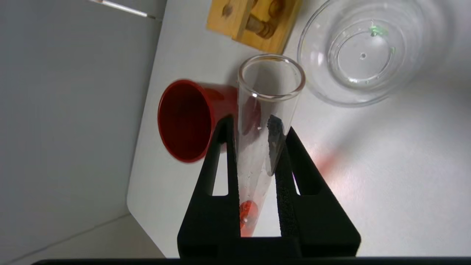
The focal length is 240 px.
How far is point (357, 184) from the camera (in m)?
0.23
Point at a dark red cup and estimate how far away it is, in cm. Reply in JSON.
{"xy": [197, 103], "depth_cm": 27.9}
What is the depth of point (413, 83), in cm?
19.3
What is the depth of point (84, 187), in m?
0.42
